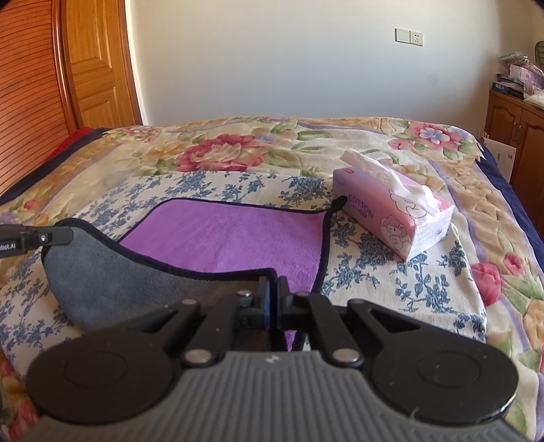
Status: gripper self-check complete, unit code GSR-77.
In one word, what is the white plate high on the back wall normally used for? Electricity
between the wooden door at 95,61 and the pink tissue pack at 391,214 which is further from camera The wooden door.
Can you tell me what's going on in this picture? A black gripper is by a purple and grey cloth with dark edging, which lies on flowered fabric next to a pink and white pack in a room with wooden furnishings.
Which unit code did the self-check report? The self-check reported unit code GSR-77.
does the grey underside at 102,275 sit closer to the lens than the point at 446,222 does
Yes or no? Yes.
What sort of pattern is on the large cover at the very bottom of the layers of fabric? Large pink and red flowers with leaves
